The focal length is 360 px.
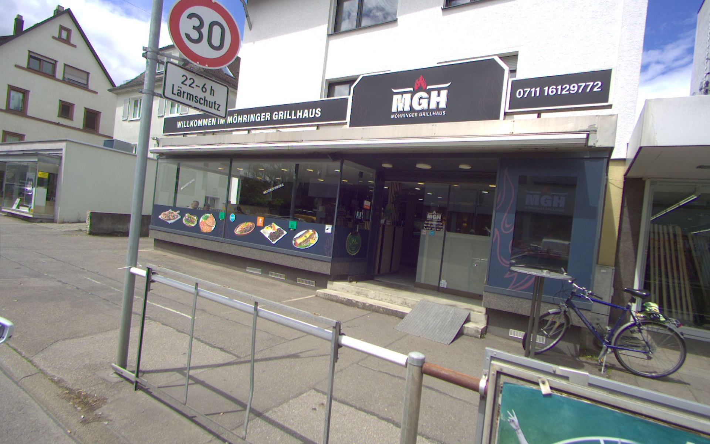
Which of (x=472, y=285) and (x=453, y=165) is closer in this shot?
(x=453, y=165)

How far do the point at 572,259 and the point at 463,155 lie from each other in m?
2.14

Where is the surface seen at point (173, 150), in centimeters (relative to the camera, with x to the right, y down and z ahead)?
(-468, -200, 935)

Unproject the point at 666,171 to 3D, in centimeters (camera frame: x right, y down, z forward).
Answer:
(534, -99, 629)

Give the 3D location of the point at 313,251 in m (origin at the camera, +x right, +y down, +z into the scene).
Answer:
(-0.86, 0.37, 7.35)

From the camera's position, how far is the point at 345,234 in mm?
7354

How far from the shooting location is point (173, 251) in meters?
10.1

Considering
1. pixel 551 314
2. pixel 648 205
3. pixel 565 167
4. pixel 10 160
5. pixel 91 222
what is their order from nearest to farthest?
1. pixel 551 314
2. pixel 565 167
3. pixel 648 205
4. pixel 91 222
5. pixel 10 160

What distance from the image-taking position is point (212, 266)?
29.4 feet

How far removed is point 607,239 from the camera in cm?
705

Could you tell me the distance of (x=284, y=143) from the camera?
7.83 m

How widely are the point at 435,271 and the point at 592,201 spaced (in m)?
3.28

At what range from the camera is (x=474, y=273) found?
7082mm

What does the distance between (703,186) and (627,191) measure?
1154mm

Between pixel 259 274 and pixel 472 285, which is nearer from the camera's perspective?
pixel 472 285

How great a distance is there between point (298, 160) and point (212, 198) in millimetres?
14793

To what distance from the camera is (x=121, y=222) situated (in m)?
13.1

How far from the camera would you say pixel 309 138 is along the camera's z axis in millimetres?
7479

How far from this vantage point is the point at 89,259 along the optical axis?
26.7ft

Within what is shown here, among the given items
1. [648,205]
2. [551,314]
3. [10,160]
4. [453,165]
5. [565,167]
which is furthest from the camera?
[10,160]

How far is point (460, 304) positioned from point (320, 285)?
2738 millimetres

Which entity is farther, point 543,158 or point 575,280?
point 543,158

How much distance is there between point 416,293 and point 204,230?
562cm
